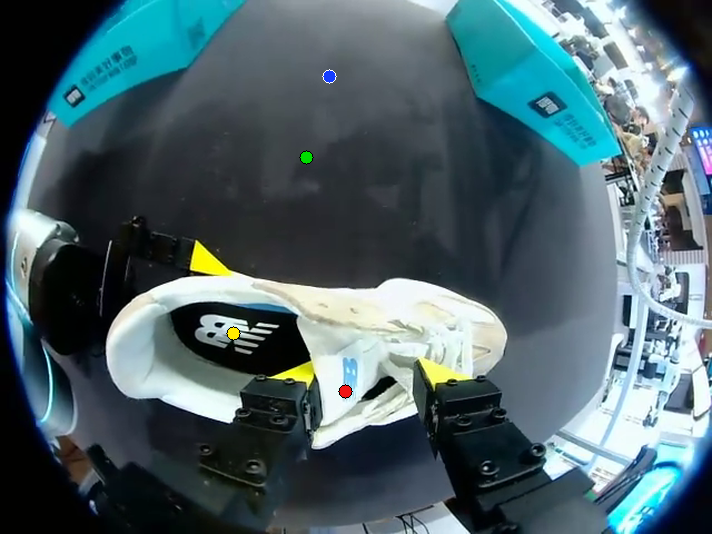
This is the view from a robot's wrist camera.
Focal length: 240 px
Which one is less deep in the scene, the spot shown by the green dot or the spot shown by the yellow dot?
spot shown by the yellow dot
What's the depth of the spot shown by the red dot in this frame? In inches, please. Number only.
4.1
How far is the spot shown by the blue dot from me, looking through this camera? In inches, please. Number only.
7.5
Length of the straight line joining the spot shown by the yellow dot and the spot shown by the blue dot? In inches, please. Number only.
10.7
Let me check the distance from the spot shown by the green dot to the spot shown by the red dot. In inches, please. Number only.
7.4
